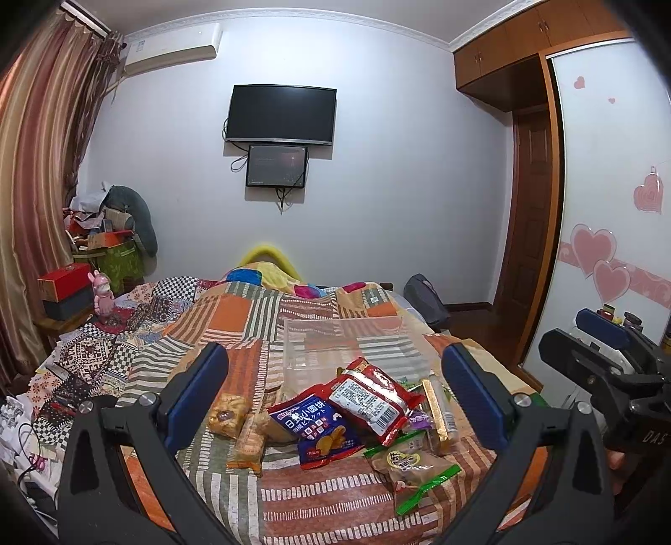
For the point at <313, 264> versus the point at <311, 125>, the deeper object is the point at <313, 264>.
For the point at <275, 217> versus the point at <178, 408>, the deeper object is the point at <275, 217>.
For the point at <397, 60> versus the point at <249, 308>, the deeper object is the point at <397, 60>.
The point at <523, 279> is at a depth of 1.79 m.
